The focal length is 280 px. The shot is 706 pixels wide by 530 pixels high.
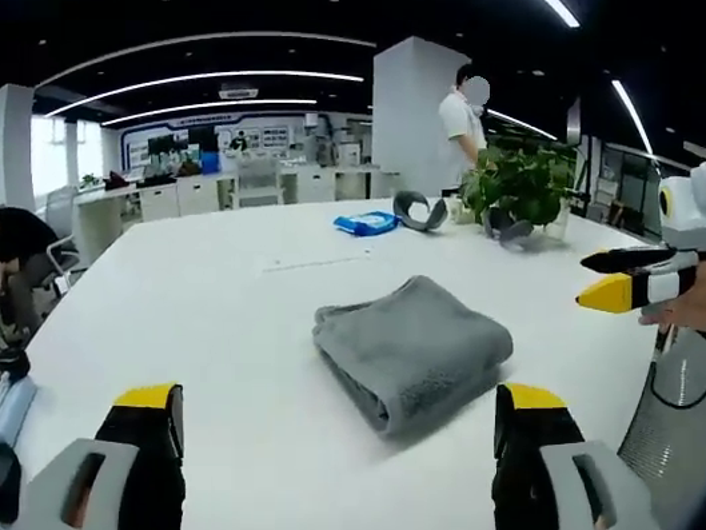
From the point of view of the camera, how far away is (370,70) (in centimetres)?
449.1

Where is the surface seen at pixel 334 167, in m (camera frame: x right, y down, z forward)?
(-0.205, -1.069, 2.990)

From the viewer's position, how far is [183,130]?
194.65 inches

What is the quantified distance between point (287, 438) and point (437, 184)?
327.4 centimetres

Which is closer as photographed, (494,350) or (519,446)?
(519,446)

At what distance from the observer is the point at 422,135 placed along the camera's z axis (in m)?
3.17

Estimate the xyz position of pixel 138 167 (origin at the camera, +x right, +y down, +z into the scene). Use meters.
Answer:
(-4.924, -2.206, 4.825)

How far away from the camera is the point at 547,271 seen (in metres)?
0.56

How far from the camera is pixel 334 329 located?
0.31m

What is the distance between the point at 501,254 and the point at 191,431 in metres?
0.72

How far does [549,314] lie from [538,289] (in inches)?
3.94

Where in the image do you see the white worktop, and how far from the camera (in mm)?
[187, 309], 380 mm

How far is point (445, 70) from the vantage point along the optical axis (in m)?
3.05

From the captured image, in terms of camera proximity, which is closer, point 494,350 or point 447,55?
point 494,350

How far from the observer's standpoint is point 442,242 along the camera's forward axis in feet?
2.36

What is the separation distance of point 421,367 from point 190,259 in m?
0.54

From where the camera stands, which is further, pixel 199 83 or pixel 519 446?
pixel 199 83

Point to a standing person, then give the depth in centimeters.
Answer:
[463, 122], 138.8 centimeters

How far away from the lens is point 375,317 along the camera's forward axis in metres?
0.32
